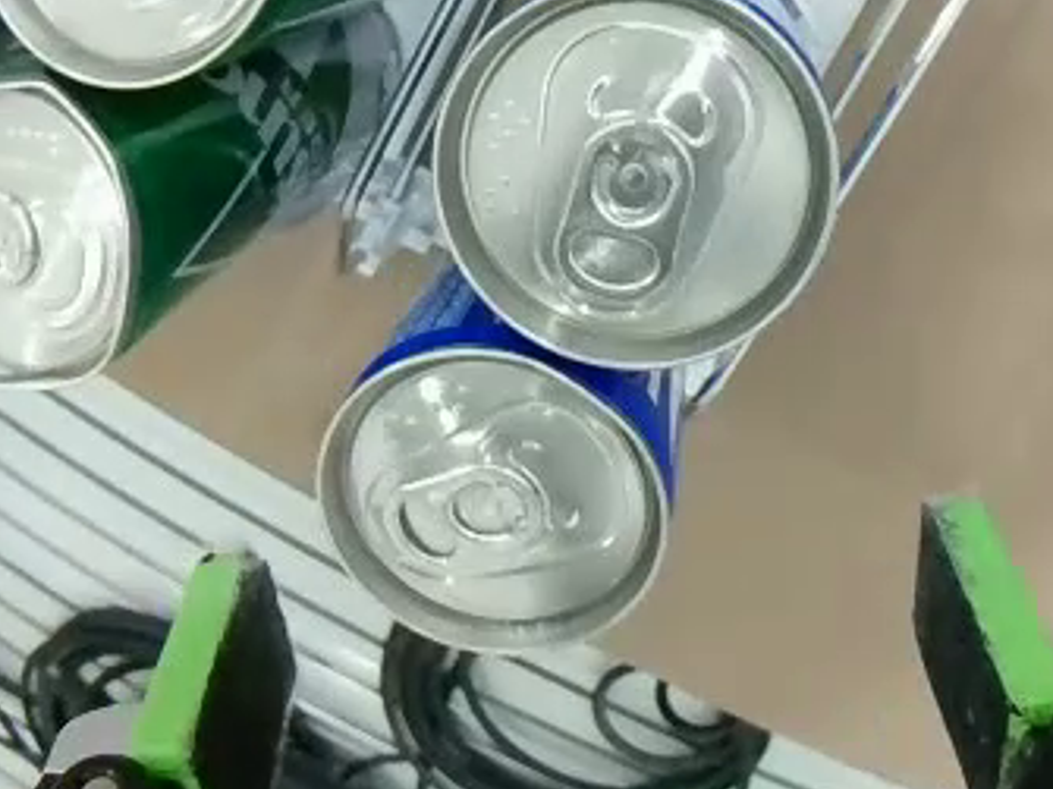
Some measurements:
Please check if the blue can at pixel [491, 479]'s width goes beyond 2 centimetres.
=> Yes.
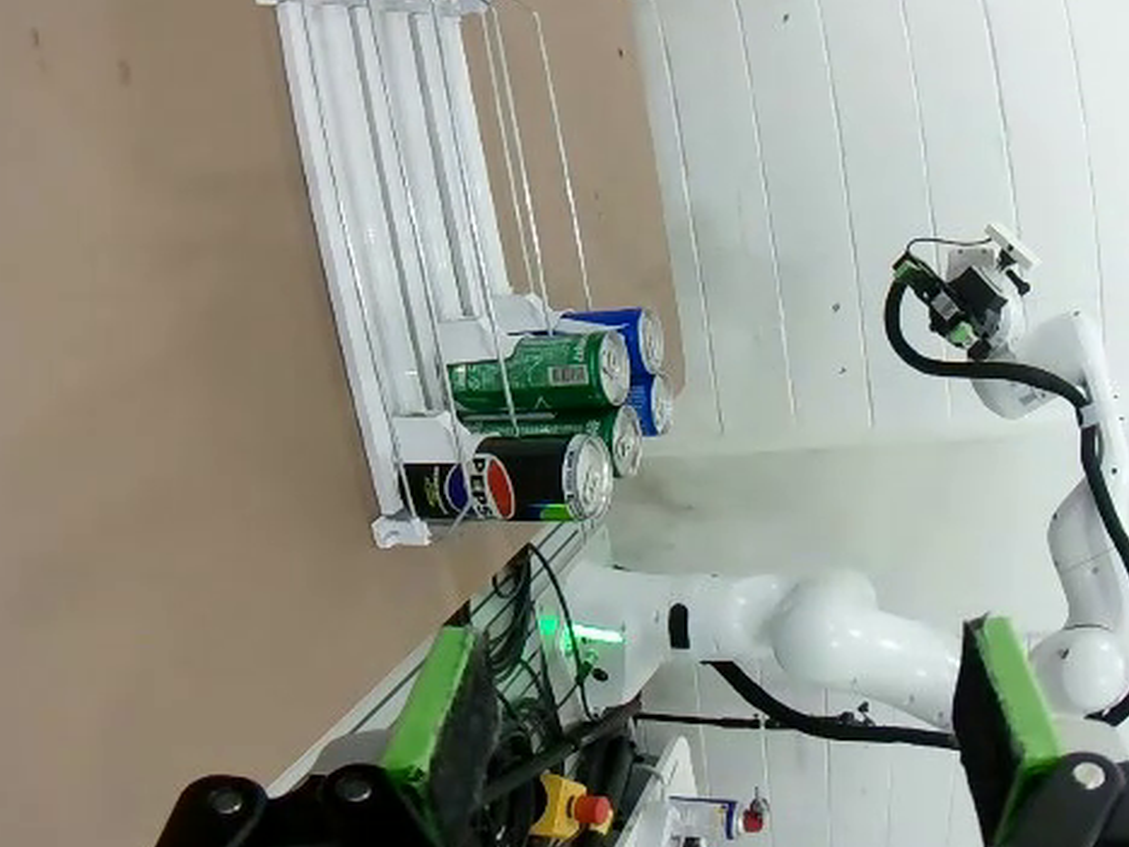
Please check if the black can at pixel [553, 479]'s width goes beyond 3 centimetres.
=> Yes.
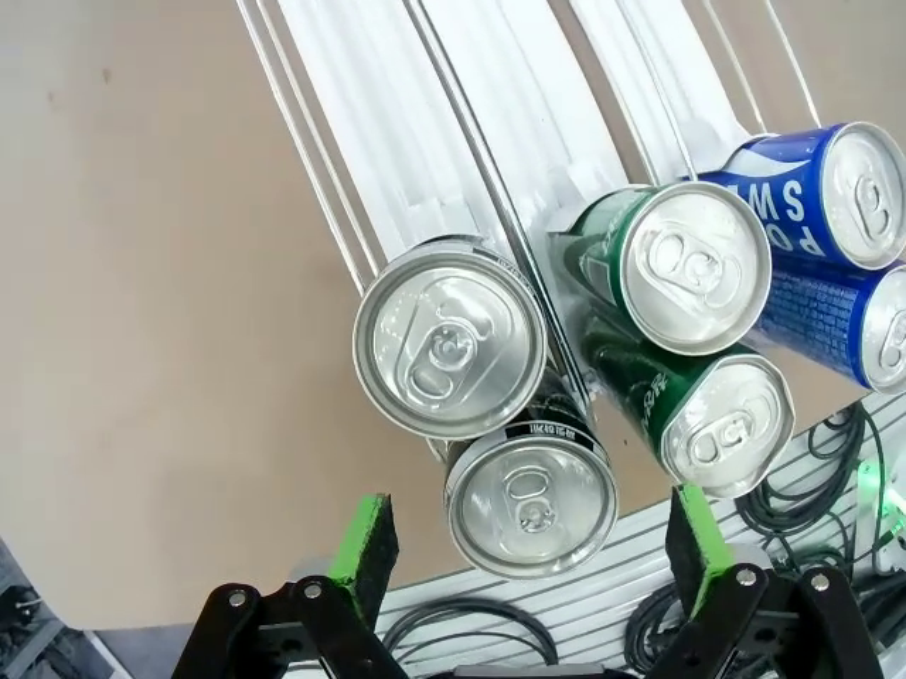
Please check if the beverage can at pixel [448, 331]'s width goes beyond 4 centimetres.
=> Yes.
